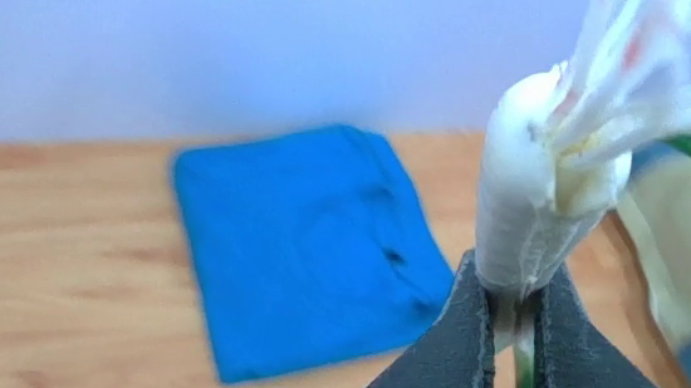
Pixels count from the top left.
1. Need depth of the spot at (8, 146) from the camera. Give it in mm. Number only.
789
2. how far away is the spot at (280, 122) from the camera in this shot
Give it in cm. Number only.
84.3
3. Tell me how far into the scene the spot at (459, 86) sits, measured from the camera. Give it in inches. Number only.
33.4
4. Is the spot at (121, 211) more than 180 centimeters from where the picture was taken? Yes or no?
No.
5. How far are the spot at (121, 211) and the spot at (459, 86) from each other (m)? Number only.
0.343
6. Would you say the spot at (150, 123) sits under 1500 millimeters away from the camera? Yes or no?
Yes.
